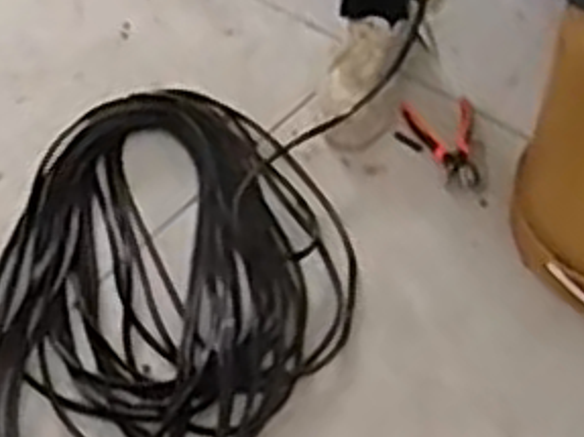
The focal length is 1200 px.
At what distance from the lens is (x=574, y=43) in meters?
1.263

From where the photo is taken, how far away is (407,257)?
146.9 centimetres

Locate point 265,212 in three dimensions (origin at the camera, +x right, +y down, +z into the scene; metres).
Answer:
(-0.032, -0.008, 1.497)

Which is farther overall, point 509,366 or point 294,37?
point 294,37

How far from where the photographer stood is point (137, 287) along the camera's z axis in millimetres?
1438

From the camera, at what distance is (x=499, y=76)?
1701mm

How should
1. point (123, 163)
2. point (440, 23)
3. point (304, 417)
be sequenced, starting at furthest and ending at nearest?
point (440, 23) → point (123, 163) → point (304, 417)

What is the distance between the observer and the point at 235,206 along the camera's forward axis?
1.513 metres

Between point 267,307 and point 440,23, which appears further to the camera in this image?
point 440,23

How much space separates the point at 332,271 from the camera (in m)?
1.448

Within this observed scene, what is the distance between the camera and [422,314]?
1.423 meters

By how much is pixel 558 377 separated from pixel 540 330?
0.064 meters

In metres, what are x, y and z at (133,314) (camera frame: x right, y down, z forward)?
(-0.183, 0.111, 1.414)

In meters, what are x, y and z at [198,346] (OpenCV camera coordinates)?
(-0.105, 0.144, 1.366)

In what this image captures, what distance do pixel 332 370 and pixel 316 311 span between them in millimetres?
76

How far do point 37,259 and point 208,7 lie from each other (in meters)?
0.483

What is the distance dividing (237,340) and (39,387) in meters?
0.223

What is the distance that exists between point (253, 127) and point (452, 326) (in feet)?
1.276

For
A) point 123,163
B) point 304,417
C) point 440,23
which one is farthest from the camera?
point 440,23

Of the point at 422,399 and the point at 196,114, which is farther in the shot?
the point at 196,114

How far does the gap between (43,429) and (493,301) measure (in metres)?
0.536

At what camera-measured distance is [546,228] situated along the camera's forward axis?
1364 millimetres

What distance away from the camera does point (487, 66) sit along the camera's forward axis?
170.8 cm
